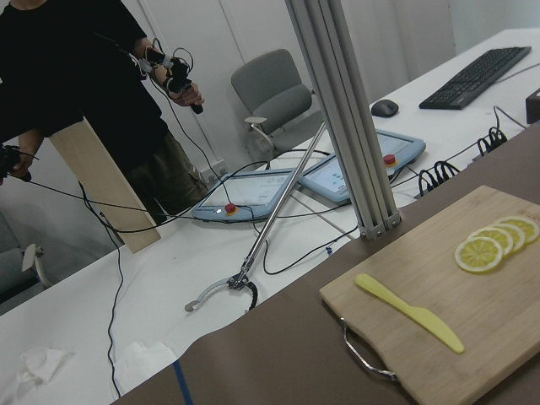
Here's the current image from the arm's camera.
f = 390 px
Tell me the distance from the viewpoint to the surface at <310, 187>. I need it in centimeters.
That's 103.1 cm.
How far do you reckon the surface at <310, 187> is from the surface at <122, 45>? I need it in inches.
33.9 in
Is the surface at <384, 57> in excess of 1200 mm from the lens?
Yes
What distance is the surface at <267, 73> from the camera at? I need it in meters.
2.330 m from the camera.
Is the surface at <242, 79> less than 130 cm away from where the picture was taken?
No
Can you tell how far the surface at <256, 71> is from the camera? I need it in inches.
90.4 in.
